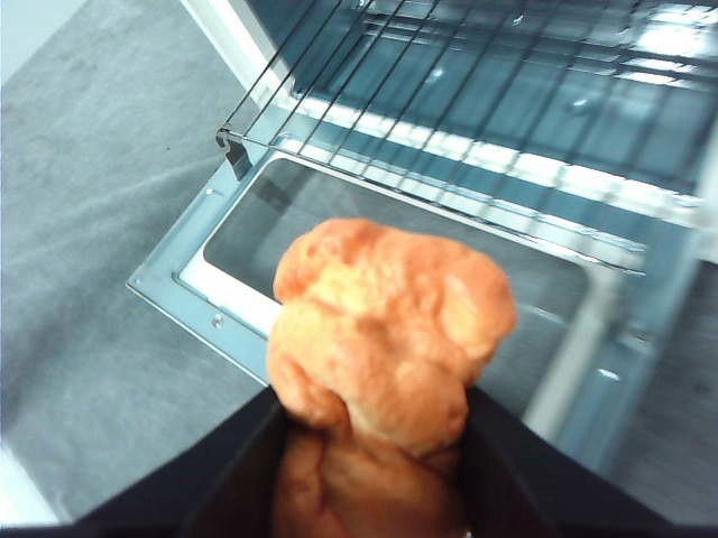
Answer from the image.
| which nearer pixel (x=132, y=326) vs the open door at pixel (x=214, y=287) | The open door at pixel (x=214, y=287). |
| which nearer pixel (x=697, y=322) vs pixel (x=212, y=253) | Pixel (x=697, y=322). |
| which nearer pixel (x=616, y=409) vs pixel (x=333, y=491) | Pixel (x=333, y=491). |
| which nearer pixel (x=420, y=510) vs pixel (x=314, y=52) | Pixel (x=420, y=510). |
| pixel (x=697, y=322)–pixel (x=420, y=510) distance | 22.1 centimetres. |
